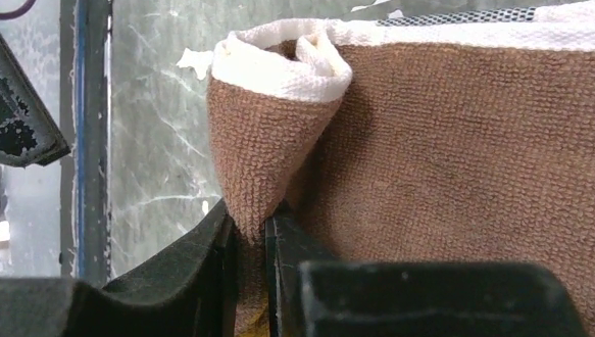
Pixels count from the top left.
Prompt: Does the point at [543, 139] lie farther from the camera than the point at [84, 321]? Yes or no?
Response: yes

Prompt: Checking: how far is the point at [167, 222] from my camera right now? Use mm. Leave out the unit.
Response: 272

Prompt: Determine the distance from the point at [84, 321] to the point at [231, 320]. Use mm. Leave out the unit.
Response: 89

